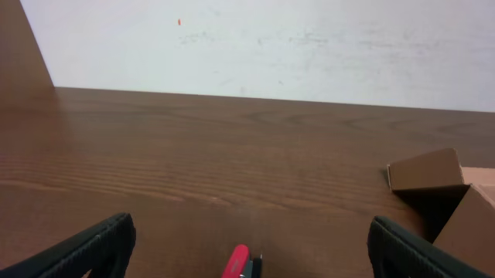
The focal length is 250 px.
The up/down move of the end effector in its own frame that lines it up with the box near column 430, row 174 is 8.6 centimeters down.
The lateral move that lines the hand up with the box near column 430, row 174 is 20.5 centimeters to the right.
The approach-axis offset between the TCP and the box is 16.5 centimeters.
